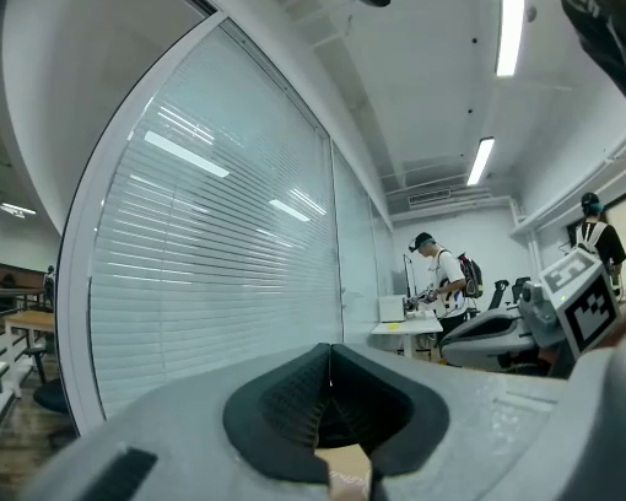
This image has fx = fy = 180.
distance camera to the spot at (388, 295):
8.1 ft
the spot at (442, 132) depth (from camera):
6.9 ft
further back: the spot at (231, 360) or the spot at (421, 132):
the spot at (421, 132)
